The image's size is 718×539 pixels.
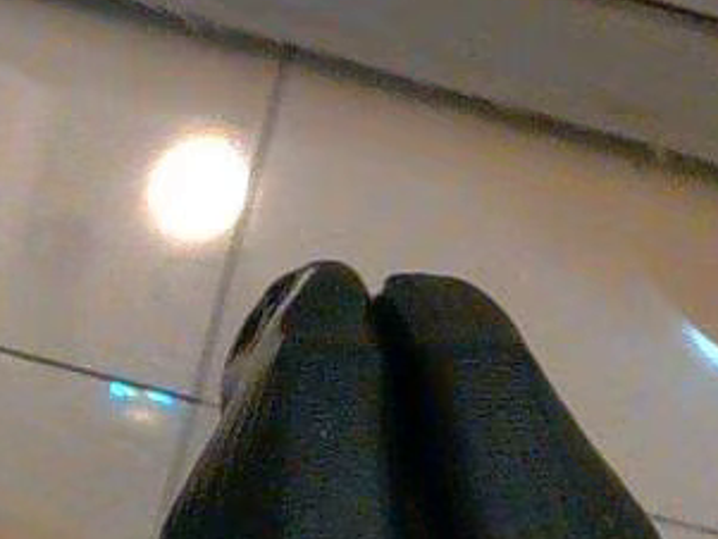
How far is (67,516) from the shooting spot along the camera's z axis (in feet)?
2.227

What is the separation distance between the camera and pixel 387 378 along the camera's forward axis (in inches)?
3.03

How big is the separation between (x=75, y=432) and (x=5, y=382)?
60 millimetres

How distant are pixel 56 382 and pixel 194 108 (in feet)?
0.709

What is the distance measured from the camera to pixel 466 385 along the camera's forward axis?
0.073 metres

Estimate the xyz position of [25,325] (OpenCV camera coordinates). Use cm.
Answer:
(-23.4, 4.0, 66.8)

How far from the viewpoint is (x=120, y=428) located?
68.2cm

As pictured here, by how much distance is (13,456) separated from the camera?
0.673 m

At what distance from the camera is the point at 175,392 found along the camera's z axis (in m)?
0.685

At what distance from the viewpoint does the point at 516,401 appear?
0.237 ft

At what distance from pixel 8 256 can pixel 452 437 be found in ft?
2.126

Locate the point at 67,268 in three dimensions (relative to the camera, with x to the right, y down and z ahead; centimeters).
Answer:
(-20.5, 0.0, 67.2)

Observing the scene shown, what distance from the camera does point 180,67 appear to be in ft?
2.225

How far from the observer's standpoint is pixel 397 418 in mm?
74

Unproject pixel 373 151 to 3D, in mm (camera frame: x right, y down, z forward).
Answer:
(9, -84, 698)
